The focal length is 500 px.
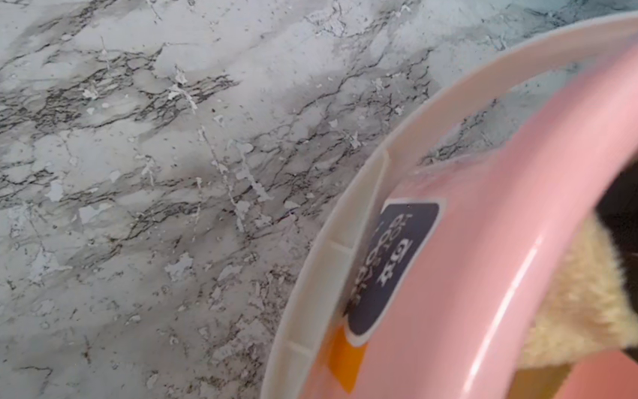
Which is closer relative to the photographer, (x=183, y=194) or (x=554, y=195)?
(x=554, y=195)

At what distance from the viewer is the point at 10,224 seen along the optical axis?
1.030ft

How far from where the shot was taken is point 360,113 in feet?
1.185

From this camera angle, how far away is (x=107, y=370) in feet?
0.943

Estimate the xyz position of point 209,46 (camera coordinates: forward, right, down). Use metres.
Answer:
(0.373, -0.074, -0.102)

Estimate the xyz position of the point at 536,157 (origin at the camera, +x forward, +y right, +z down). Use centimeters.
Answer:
(6.9, 3.2, -0.6)

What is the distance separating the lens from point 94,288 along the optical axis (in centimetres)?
30.3

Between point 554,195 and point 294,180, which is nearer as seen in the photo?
point 554,195

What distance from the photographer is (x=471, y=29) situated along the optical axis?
402 millimetres

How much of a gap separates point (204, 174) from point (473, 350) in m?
0.287

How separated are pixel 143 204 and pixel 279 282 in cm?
9.3

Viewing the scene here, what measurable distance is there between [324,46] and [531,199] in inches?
13.15

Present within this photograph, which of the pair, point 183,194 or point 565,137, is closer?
point 565,137

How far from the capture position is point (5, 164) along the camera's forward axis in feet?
1.074

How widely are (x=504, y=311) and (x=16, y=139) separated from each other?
0.340 metres

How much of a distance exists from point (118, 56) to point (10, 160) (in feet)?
0.293

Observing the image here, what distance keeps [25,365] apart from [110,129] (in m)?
0.133

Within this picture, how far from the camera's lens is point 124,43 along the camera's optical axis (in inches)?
14.45

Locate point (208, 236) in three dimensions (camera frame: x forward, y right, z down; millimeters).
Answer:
(318, -62, 20)

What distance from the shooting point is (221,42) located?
37.5cm

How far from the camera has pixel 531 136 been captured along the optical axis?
73mm
